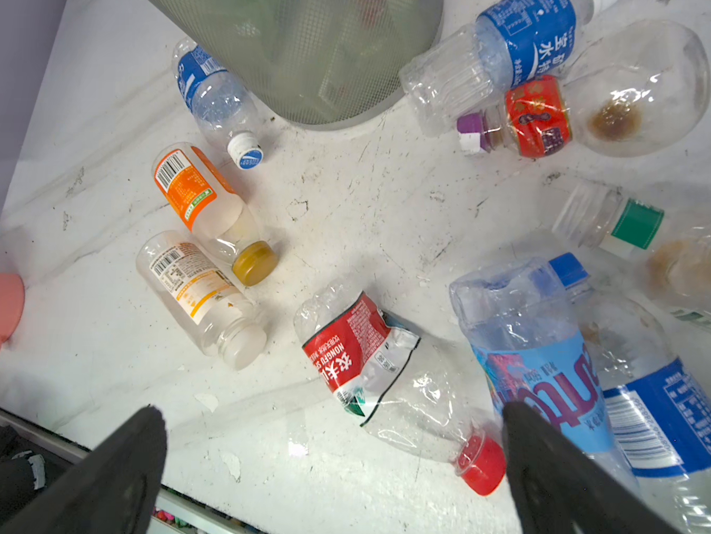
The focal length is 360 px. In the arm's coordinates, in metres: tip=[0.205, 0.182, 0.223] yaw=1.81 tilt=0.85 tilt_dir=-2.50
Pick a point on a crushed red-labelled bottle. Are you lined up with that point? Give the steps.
Crushed red-labelled bottle: at (364, 348)
Spot straight below the gripper: (434, 362)
Gap right in the picture ≈ -0.043 m
Gap up in the picture ≈ 0.010 m
Picture right, in the arm's axes = (cos(yaw), sin(yaw)) = (cos(1.81), sin(1.81)) = (-0.237, 0.972)
Picture up, in the arm's axes = (-sin(yaw), cos(yaw)) = (-0.972, -0.237)
Move = gap right × picture right + gap up × picture up = -0.043 × (-0.237, 0.972) + 0.010 × (-0.972, -0.237) = (0.000, -0.044) m
Target = tip + move = (0.205, 0.182) + (0.000, -0.044) = (0.205, 0.138) m
Distance to move = √(0.000² + (-0.044)²) = 0.044 m
Lined up (within 0.02 m)? 0.044 ≥ 0.02, so no
